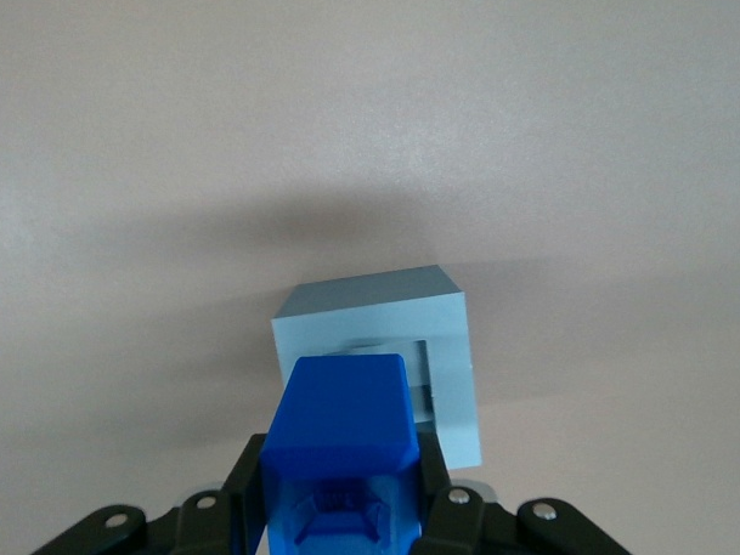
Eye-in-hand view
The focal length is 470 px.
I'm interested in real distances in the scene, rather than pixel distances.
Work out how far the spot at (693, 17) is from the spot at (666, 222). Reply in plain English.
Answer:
That's roughly 4.5 inches.
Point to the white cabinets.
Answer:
I can't spot any white cabinets.
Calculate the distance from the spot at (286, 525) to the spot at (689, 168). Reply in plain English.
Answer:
~11.5 inches
